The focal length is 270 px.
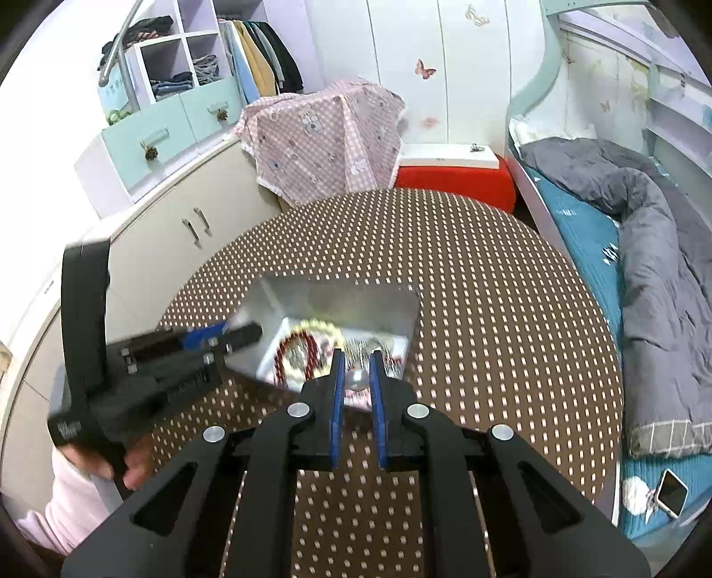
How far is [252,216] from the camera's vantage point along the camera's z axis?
112.2 centimetres

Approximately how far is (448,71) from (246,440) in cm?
176.2

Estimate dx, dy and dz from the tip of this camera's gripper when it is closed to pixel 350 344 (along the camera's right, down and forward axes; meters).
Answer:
(-0.006, 0.012, 0.111)

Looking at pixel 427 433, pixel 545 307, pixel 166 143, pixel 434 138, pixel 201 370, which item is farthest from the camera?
pixel 434 138

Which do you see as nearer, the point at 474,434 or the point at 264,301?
the point at 474,434

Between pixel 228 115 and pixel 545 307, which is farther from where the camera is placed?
pixel 228 115

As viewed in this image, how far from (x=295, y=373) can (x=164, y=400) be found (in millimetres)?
137

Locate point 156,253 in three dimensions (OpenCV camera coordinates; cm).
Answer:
(-60.8, -11.0, 67.4)

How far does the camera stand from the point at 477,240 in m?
0.319

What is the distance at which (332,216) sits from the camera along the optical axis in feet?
1.359

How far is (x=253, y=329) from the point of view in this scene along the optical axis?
0.212m

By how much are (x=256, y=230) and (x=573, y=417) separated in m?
0.489

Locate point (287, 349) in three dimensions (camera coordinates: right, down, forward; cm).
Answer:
(-6.4, 5.6, 24.8)

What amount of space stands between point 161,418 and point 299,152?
1.128m

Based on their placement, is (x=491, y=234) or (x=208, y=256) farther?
(x=208, y=256)

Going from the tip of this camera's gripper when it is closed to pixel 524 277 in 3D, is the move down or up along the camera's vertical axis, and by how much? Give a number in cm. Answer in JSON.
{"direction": "up", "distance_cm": 5.0}

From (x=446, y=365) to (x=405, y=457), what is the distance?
0.559 feet

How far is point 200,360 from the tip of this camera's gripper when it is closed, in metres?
0.091

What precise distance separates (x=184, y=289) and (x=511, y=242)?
0.467 meters

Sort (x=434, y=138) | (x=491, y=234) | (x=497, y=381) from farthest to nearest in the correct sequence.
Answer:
(x=434, y=138)
(x=491, y=234)
(x=497, y=381)

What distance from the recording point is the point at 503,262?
0.943ft

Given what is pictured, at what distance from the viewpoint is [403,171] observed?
53.24 inches

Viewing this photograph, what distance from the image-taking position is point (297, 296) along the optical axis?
0.243 metres

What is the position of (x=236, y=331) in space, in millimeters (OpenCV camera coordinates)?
(-92, 33, 198)

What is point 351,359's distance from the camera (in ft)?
0.747

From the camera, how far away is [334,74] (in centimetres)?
127.9

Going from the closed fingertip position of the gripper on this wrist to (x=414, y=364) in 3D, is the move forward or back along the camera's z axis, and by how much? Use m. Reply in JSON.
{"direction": "forward", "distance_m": 0.096}
